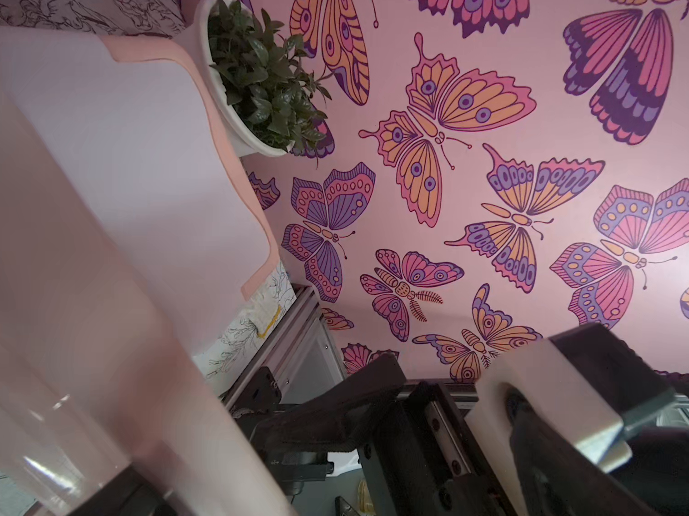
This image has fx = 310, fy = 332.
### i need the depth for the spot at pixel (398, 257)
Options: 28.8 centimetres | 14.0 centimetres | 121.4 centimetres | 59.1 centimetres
59.1 centimetres

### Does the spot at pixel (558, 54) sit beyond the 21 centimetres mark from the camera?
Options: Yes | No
Yes

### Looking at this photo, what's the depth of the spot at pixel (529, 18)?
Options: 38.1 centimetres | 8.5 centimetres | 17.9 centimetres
38.1 centimetres

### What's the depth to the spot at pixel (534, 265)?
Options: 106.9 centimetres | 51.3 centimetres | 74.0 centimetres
51.3 centimetres

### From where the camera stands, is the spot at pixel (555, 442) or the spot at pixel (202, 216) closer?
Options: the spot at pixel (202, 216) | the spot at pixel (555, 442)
the spot at pixel (555, 442)

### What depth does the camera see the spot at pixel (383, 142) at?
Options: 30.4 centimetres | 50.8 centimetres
50.8 centimetres

